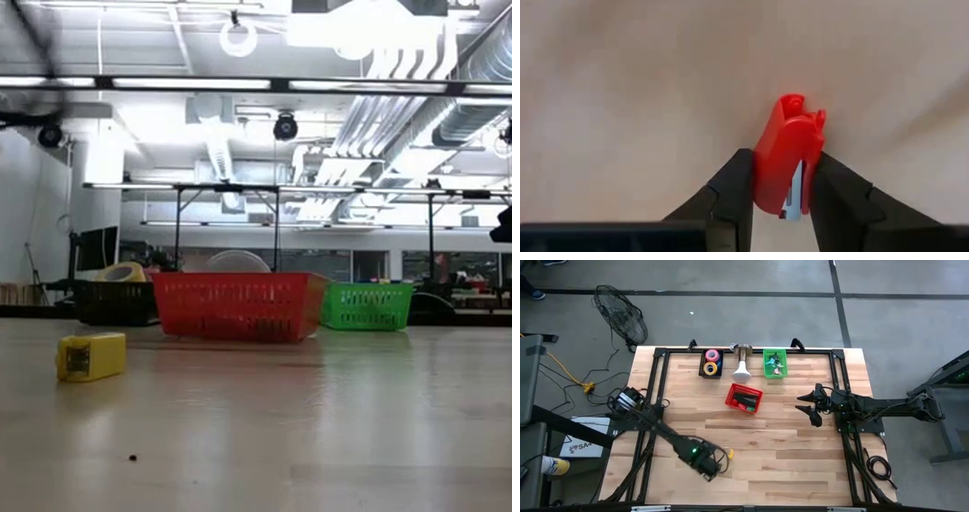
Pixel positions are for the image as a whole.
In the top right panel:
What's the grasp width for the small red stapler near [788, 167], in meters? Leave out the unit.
0.022

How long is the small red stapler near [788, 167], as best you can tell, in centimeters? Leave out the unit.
4.1

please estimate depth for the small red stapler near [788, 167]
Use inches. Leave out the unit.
3.6

